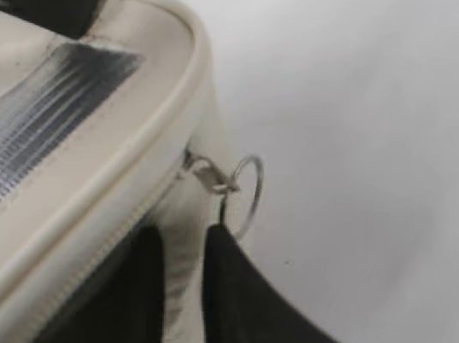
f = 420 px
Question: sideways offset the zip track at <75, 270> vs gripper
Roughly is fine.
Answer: 2 cm to the left.

